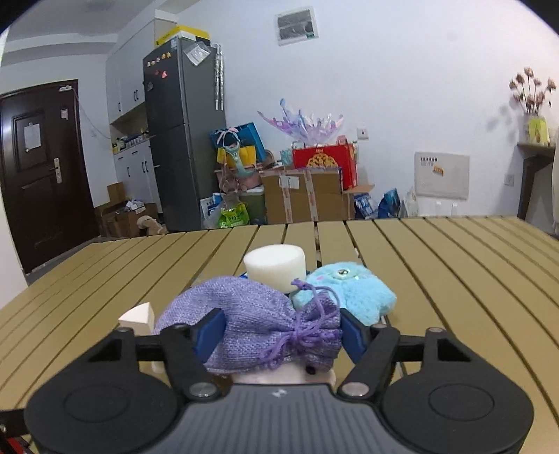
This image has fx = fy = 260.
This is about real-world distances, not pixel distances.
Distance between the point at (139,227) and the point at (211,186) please 0.88 m.
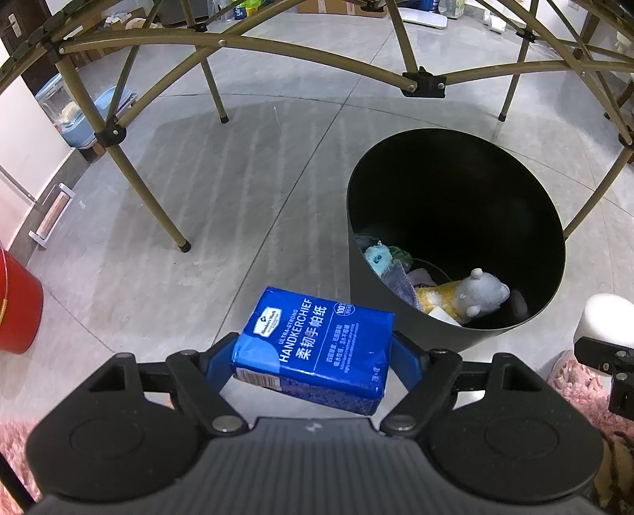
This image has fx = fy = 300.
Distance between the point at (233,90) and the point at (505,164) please 0.90 m.
